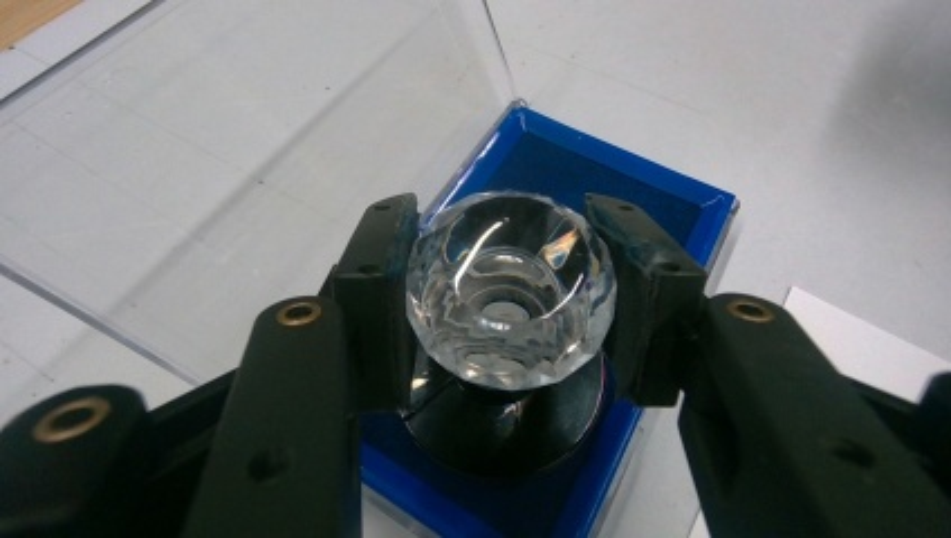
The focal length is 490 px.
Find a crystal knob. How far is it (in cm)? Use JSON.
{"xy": [510, 276], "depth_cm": 9.3}
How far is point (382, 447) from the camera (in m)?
0.124
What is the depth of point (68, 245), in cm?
17.2
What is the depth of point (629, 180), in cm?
16.6
